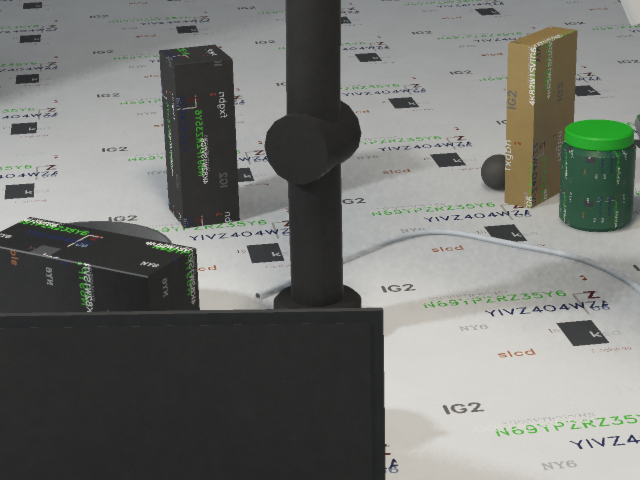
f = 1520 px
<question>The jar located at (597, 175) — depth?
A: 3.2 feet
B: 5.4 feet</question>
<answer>B</answer>
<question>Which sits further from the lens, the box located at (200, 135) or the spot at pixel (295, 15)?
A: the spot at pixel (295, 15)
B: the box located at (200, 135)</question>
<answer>B</answer>
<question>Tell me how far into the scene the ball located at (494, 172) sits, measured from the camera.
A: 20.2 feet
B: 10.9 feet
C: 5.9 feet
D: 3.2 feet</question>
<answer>C</answer>
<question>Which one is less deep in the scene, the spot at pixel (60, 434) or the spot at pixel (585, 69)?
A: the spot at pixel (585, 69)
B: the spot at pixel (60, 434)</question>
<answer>B</answer>
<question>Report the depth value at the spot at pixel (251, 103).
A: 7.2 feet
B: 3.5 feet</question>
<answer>A</answer>
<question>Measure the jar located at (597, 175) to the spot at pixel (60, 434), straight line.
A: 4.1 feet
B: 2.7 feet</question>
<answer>B</answer>
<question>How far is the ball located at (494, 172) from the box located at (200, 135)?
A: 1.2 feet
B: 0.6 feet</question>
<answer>A</answer>
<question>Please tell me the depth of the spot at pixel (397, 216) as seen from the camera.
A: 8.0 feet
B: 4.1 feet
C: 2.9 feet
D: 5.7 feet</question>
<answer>D</answer>
